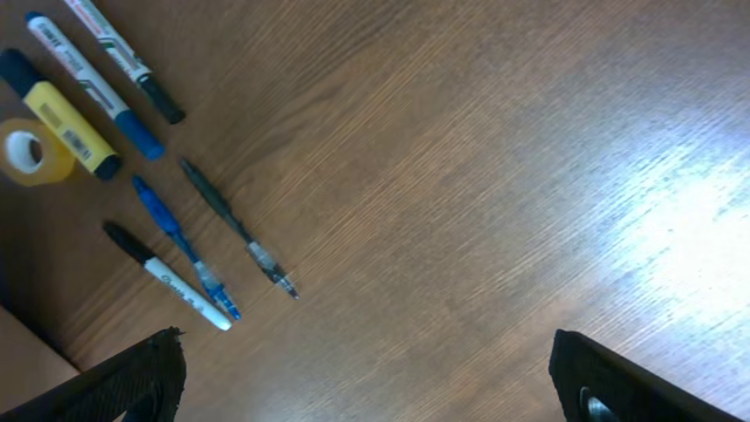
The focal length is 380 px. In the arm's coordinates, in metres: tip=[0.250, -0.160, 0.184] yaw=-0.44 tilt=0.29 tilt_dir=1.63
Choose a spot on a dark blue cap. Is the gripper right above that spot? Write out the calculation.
Dark blue cap: pixel (129, 123)
Where the gripper would land: (410, 212)
Error right in the image ≈ -0.217 m
Error up in the image ≈ 0.065 m
Image right, in the arm's axes = (cos(yaw), sin(yaw)) = (cos(-0.44), sin(-0.44)) = (0.905, -0.426)
Image up, in the arm's axes = (-sin(yaw), cos(yaw)) = (0.426, 0.905)
Move = error right · image right + error up · image up = -0.217 · (0.905, -0.426) + 0.065 · (0.426, 0.905) = (-0.169, 0.151) m
New position = tip + move = (0.250, -0.160) + (-0.169, 0.151) = (0.081, -0.009) m
Length of the move = √((-0.169)² + 0.151²) = 0.227 m
Lined up (within 0.02 m)? 0.227 ≥ 0.02, so no
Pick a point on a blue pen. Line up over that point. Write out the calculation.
Blue pen: pixel (165, 220)
Where the gripper would land: (410, 212)
Error right in the image ≈ -0.196 m
Error up in the image ≈ -0.013 m
Image right, in the arm's axes = (cos(yaw), sin(yaw)) = (cos(-0.44), sin(-0.44)) = (0.905, -0.426)
Image up, in the arm's axes = (-sin(yaw), cos(yaw)) = (0.426, 0.905)
Move = error right · image right + error up · image up = -0.196 · (0.905, -0.426) + (-0.013) · (0.426, 0.905) = (-0.183, 0.072) m
New position = tip + move = (0.250, -0.160) + (-0.183, 0.072) = (0.067, -0.088) m
Length of the move = √((-0.183)² + 0.072²) = 0.197 m
Lined up to begin with (within 0.02 m)? 0.197 ≥ 0.02, so no
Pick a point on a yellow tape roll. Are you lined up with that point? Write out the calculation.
Yellow tape roll: pixel (32, 171)
Where the gripper would land: (410, 212)
Error right in the image ≈ -0.308 m
Error up in the image ≈ 0.026 m
Image right, in the arm's axes = (cos(yaw), sin(yaw)) = (cos(-0.44), sin(-0.44)) = (0.905, -0.426)
Image up, in the arm's axes = (-sin(yaw), cos(yaw)) = (0.426, 0.905)
Move = error right · image right + error up · image up = -0.308 · (0.905, -0.426) + 0.026 · (0.426, 0.905) = (-0.268, 0.155) m
New position = tip + move = (0.250, -0.160) + (-0.268, 0.155) = (-0.018, -0.005) m
Length of the move = √((-0.268)² + 0.155²) = 0.310 m
Lined up (within 0.02 m)? 0.310 ≥ 0.02, so no
